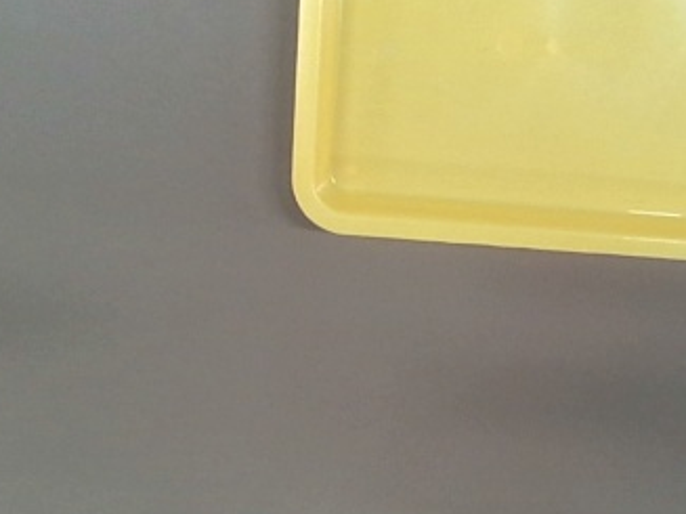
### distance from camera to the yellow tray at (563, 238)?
0.544 m.

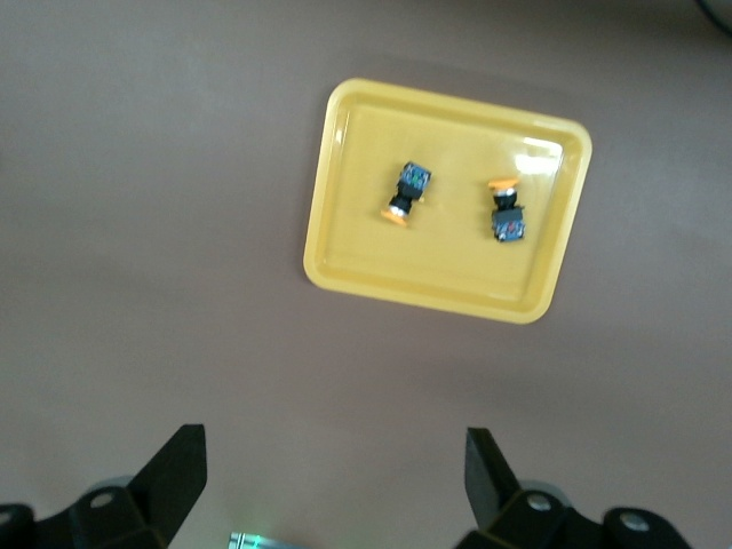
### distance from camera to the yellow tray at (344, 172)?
0.582 m.

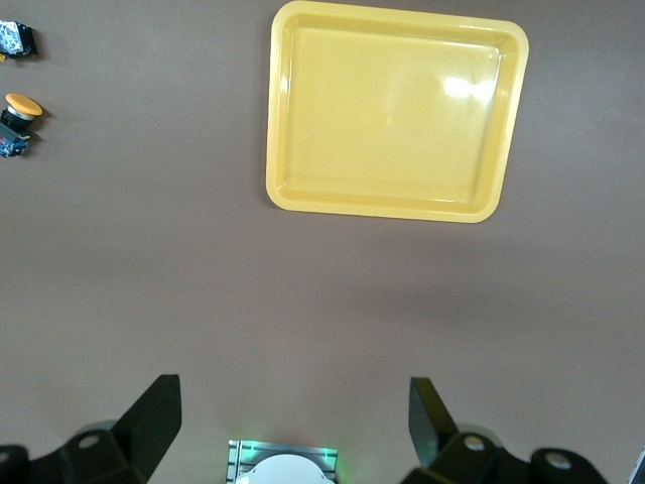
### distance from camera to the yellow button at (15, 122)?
0.508 m.

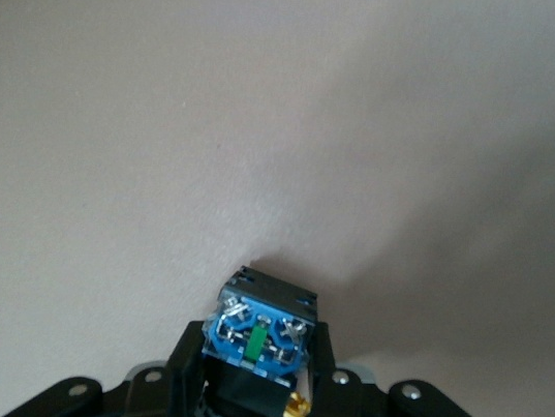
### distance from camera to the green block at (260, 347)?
0.135 m.

